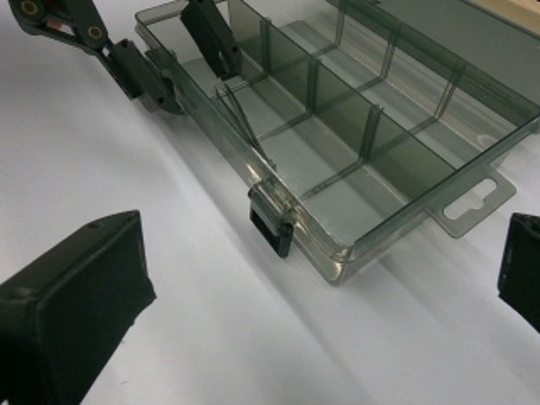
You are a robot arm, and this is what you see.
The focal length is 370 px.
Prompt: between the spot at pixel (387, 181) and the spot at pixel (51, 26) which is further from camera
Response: Looks like the spot at pixel (387, 181).

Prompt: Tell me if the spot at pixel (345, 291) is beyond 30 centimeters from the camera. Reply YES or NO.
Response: NO

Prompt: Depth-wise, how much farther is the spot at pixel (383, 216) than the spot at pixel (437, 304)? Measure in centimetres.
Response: The spot at pixel (383, 216) is 2.5 centimeters farther back.

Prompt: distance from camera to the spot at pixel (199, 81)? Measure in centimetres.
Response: Maybe 25.0 centimeters.

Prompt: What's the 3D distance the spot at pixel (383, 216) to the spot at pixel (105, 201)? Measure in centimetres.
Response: Around 14.5 centimeters, point to point.

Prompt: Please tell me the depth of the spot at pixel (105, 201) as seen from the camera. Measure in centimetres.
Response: That's 19.7 centimeters.

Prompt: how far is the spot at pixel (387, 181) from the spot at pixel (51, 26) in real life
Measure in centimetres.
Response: About 17.4 centimeters, straight-line.

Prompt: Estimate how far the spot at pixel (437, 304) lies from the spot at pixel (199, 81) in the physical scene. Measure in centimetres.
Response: Approximately 19.8 centimeters.

